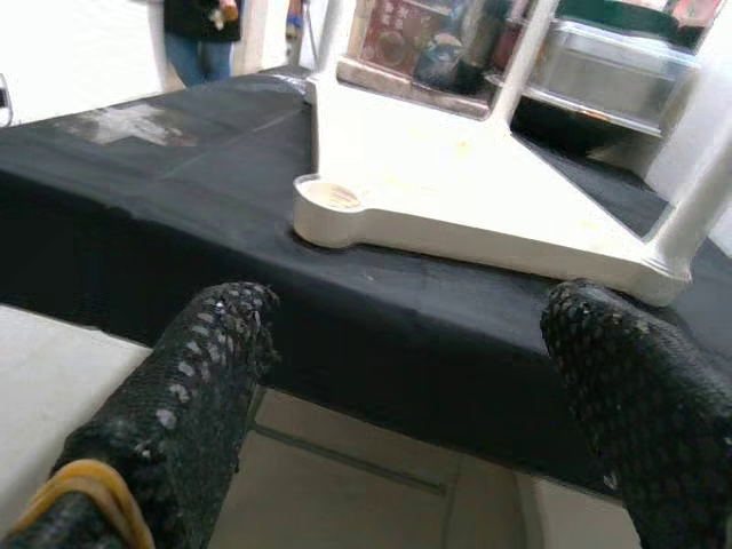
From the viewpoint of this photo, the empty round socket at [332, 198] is 36.9 centimetres away.
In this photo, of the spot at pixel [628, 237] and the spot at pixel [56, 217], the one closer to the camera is the spot at pixel [56, 217].
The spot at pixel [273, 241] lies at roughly 35.8 centimetres from the camera.
